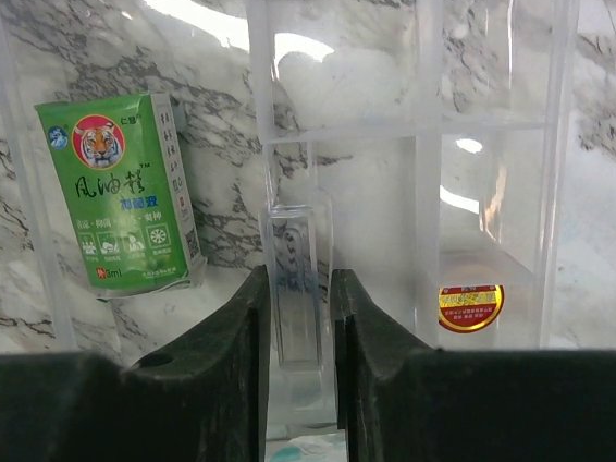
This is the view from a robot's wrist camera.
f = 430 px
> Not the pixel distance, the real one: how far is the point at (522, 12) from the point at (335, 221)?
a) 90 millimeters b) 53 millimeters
a) 90 millimeters
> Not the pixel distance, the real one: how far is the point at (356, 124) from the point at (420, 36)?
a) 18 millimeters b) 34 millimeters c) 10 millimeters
b) 34 millimeters
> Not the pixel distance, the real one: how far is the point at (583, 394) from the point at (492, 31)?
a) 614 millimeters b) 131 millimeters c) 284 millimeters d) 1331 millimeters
b) 131 millimeters
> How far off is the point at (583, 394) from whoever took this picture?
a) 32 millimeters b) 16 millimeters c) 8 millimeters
a) 32 millimeters
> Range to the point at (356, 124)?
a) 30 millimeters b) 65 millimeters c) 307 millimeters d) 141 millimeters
d) 141 millimeters
